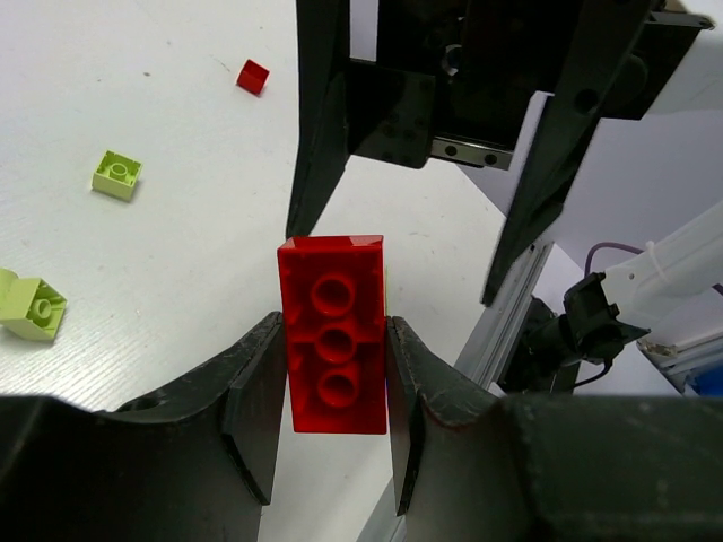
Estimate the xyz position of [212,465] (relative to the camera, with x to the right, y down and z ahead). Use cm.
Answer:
(-2.2, 3.0, 7.0)

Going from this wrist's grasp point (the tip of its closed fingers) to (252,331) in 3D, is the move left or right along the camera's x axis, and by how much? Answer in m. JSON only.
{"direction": "left", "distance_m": 0.023}

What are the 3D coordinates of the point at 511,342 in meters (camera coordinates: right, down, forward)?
(0.209, 0.089, 0.586)

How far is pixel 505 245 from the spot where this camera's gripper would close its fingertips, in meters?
0.069

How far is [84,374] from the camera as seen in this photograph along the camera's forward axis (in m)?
0.315

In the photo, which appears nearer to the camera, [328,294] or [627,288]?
[328,294]

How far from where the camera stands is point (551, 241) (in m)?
0.815

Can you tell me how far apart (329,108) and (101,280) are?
26.6 cm

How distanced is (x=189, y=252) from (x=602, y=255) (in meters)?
0.707

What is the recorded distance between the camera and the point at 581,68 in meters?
0.150

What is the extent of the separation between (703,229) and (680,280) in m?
0.052

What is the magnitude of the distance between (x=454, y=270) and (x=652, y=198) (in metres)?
0.369

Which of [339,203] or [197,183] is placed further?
[339,203]

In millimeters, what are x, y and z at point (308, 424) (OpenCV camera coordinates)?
(-15, 49, 147)

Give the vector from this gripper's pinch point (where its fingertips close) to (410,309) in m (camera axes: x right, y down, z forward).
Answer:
(0.074, 0.025, 0.379)

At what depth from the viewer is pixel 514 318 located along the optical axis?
61.8cm

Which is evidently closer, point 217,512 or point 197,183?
point 217,512

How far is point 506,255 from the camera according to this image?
163mm

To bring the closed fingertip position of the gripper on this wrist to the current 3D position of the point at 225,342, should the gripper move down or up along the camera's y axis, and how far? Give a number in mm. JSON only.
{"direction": "down", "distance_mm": 42}

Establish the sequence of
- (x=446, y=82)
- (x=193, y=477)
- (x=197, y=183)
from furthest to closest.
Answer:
1. (x=197, y=183)
2. (x=446, y=82)
3. (x=193, y=477)

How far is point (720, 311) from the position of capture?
0.718 meters

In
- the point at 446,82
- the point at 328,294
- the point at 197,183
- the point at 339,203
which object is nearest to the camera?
the point at 328,294

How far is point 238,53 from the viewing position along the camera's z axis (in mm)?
600

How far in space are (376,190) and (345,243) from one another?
19.28 inches

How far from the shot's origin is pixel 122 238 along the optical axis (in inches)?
14.99

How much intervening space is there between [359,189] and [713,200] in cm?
54.1

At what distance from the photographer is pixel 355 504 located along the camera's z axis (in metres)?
0.373
